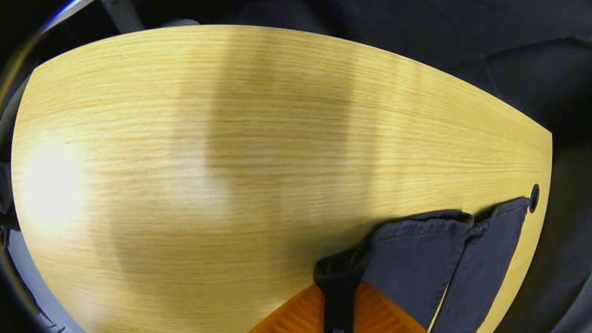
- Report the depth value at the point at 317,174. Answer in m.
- Somewhere near 0.134 metres.
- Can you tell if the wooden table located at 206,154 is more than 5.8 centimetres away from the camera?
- Yes
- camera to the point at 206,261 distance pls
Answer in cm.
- The camera is 12.0 centimetres from the point at 206,261.
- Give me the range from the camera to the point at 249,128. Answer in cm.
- Looks like 12.1 centimetres.
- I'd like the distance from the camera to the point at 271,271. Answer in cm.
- Roughly 13.1 centimetres from the viewpoint.
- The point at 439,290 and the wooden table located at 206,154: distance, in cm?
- roughly 24.5 centimetres
